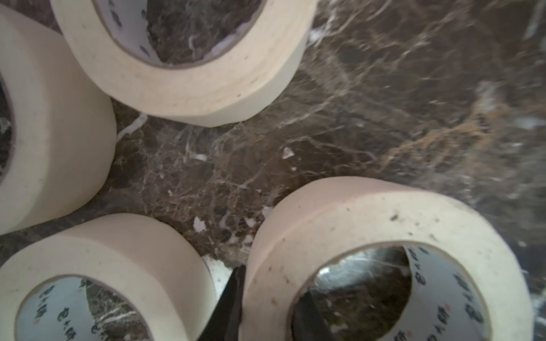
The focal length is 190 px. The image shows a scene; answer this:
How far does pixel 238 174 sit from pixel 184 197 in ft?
0.124

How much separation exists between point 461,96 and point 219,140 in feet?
0.454

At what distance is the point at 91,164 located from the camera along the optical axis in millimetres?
108

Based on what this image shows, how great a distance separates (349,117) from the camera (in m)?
0.110

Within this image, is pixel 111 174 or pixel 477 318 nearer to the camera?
pixel 477 318

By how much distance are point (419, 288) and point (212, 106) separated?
145 millimetres

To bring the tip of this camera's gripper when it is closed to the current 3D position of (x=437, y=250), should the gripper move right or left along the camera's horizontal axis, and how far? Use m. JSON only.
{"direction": "right", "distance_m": 0.066}

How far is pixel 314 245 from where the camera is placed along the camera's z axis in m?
0.068

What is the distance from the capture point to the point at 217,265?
126 mm

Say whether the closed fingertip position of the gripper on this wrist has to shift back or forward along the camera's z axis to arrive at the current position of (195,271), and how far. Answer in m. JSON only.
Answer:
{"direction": "forward", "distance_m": 0.019}

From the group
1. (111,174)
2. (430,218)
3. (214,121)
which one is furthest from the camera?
(111,174)

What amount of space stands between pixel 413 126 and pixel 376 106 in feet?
0.076

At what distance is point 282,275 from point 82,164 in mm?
117

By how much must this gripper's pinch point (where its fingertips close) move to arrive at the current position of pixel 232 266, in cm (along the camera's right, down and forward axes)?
(-2.3, 0.9, 3.0)

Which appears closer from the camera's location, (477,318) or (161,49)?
(477,318)

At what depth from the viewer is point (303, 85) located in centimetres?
11.0

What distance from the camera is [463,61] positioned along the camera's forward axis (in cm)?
10.3

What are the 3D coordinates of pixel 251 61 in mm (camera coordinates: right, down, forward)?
(-7, -42, 79)

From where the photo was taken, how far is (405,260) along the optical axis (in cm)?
11.6

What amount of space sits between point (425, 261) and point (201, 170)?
0.432ft

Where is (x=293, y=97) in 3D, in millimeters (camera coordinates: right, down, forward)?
(15, -39, 111)

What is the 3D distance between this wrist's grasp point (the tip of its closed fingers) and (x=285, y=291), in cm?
2.9

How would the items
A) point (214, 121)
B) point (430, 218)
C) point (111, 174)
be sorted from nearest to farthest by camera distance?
point (430, 218) < point (214, 121) < point (111, 174)

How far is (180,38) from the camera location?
0.368 ft

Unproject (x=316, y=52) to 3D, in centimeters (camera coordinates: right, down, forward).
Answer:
(2.7, -6.1, 10.8)

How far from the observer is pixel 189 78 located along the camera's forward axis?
0.263 ft

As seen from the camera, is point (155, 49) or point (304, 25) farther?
point (155, 49)
